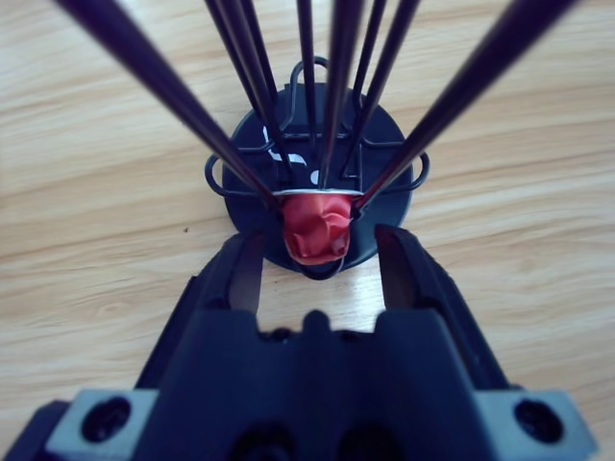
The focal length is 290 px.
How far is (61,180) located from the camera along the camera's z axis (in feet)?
0.565

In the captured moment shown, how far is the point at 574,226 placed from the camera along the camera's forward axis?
175 mm

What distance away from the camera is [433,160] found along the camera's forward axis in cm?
17.5

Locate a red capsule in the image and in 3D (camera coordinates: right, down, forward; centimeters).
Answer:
[316,230], at (0.0, -0.5, 10.4)

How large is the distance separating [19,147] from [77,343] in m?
0.128

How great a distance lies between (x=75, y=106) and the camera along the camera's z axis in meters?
0.172

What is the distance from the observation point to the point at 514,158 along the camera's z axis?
175 mm

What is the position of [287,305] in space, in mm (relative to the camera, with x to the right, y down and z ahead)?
(-17, 38, 173)

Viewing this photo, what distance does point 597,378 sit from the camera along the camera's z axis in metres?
0.175

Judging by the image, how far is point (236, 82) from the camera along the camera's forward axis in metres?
0.173

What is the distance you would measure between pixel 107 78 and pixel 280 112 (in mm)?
112

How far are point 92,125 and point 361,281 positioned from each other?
191 millimetres

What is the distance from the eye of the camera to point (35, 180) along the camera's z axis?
6.77 inches

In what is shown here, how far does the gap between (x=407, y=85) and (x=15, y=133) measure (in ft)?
0.810

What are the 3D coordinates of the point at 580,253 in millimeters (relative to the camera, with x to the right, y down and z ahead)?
(166, 6, 175)
